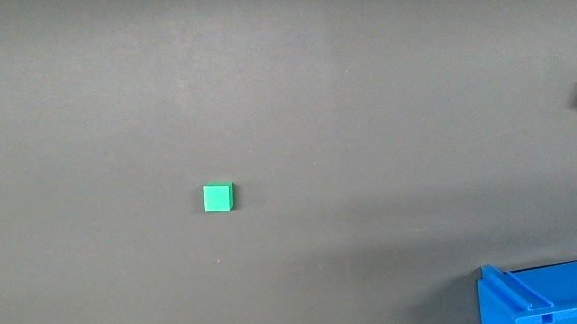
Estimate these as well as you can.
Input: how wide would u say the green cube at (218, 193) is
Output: 4.0 centimeters.
